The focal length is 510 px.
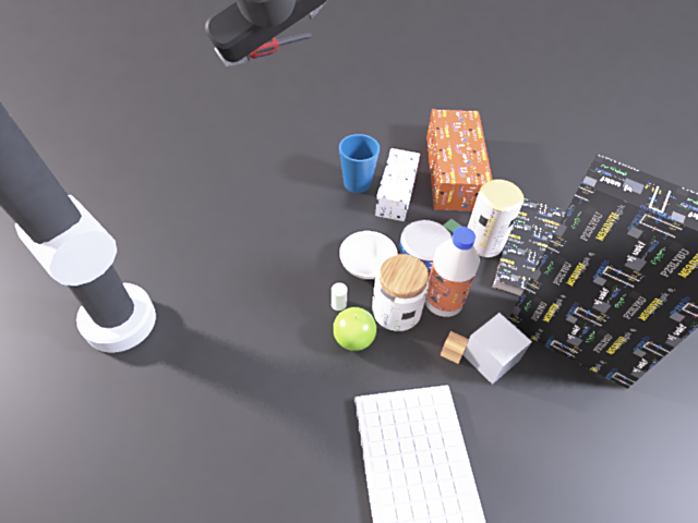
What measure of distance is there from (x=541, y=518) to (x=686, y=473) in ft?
0.679

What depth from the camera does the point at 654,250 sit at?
0.551 m

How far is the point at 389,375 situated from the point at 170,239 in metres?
0.433

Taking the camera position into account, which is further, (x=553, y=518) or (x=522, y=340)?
(x=522, y=340)

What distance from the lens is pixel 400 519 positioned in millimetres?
603

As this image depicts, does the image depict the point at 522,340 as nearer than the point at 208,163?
Yes

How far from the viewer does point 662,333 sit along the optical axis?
0.624 metres

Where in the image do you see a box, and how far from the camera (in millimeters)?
[616, 275], 602 millimeters

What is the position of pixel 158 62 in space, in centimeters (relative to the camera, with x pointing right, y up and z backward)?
(-43.6, 45.6, -117.9)

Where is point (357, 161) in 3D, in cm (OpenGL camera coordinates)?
(1.4, 16.9, -87.3)

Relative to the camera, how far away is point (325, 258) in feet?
2.797

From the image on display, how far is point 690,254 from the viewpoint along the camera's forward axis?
1.742ft

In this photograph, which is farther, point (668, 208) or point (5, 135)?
point (668, 208)

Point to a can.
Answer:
[494, 216]

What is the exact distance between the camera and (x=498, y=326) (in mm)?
717

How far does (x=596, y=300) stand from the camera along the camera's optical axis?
2.122ft

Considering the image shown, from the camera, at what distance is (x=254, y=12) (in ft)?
1.672

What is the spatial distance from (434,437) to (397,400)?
0.067 m

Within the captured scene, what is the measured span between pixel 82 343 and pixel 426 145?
708 millimetres

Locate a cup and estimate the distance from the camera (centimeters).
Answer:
(358, 169), 88.9 centimeters

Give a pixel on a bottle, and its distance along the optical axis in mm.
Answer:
[453, 274], 705 mm
